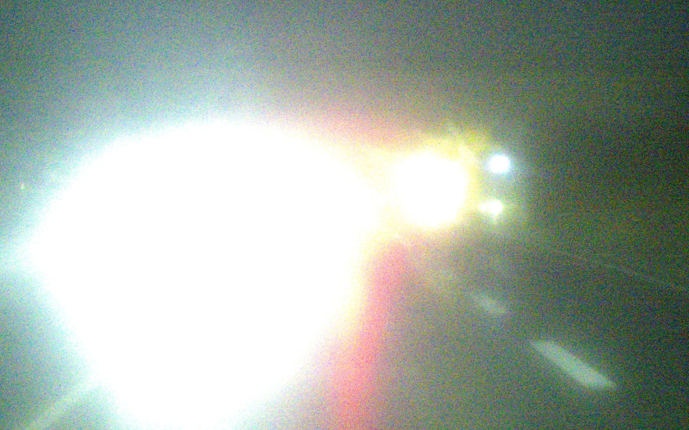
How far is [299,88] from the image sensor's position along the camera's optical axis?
62778 millimetres

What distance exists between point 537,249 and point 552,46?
27.0 feet

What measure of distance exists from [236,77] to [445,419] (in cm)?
5445

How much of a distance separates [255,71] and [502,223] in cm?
1351

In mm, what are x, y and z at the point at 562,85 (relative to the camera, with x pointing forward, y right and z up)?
(56730, 8863, 5230)

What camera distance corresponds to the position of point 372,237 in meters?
26.9

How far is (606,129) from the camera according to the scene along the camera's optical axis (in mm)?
56529

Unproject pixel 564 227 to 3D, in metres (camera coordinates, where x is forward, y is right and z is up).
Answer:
(56.93, 8.94, -0.49)

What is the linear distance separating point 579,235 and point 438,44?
9.67 meters

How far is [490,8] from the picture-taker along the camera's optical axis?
56.6 meters

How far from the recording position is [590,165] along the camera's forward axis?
186 ft

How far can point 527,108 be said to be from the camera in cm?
5693

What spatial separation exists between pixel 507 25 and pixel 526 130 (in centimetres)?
433

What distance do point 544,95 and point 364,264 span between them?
31495mm

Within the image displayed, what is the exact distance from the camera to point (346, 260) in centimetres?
2683

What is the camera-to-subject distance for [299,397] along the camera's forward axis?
977 centimetres

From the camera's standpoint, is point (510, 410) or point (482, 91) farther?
point (482, 91)

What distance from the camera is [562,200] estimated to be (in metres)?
57.0

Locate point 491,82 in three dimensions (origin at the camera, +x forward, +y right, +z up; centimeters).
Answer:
(5711, 599, 540)

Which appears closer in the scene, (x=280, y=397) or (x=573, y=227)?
(x=280, y=397)
